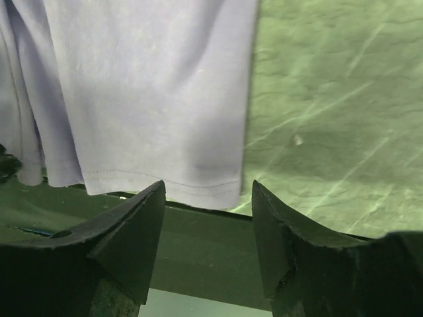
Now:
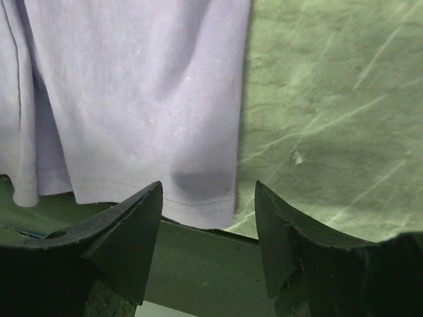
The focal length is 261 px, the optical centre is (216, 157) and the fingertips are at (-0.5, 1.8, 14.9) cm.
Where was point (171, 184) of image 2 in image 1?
[184, 169]
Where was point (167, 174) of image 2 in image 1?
[180, 159]
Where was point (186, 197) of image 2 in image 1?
[197, 181]
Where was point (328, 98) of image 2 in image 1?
[324, 85]
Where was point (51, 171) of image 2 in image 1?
[62, 163]
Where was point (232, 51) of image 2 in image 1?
[242, 45]
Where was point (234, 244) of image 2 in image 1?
[239, 224]
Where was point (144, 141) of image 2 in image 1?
[158, 130]
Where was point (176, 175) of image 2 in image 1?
[188, 160]
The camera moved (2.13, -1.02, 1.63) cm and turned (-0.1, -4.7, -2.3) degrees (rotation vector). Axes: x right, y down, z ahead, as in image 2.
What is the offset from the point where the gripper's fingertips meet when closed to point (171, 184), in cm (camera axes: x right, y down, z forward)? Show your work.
In image 1: (184, 169)
Lens distortion: small
Corrected for the turn = (184, 169) rotated by (0.1, 4.7, 2.3) degrees = (205, 168)
Disparity in x = 205 - 171 = 34 px
Pixels from centre = 205 - 216 = -11 px
Depth = (focal length × move right - pixels from centre × move ahead) / disparity = (261 × 2.13 - (-11) × 1.63) / 34 = (555.93 - (-17.93)) / 34 = 573.86 / 34 = 16.9 cm
Right of the camera = (x - centre x) × depth / focal length = (171 - 216) × 16.9 / 261 = -2.9 cm
Down from the camera = (y - centre y) × depth / focal length = (184 - 157) × 16.9 / 261 = 1.7 cm
From the fingertips = (right, down, depth) - fingertips = (-2.9, 1.7, 16.9) - (-0.5, 1.8, 14.9) = (-2.4, -0.1, 2.0) cm
If I closed now, would that point be between the fingertips? maybe
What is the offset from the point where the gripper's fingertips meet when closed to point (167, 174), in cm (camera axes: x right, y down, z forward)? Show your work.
In image 1: (180, 159)
Lens distortion: small
Corrected for the turn = (180, 159) rotated by (0.1, 4.7, 2.3) degrees = (202, 158)
Disparity in x = 202 - 167 = 35 px
Pixels from centre = 202 - 216 = -14 px
Depth = (focal length × move right - pixels from centre × move ahead) / disparity = (261 × 2.13 - (-14) × 1.63) / 35 = (555.93 - (-22.82)) / 35 = 578.75 / 35 = 16.5 cm
Right of the camera = (x - centre x) × depth / focal length = (167 - 216) × 16.5 / 261 = -3.1 cm
Down from the camera = (y - centre y) × depth / focal length = (174 - 157) × 16.5 / 261 = 1.1 cm
From the fingertips = (right, down, depth) - fingertips = (-3.1, 1.1, 16.5) - (-0.5, 1.8, 14.9) = (-2.6, -0.7, 1.6) cm
If I closed now, would that point be between the fingertips? no
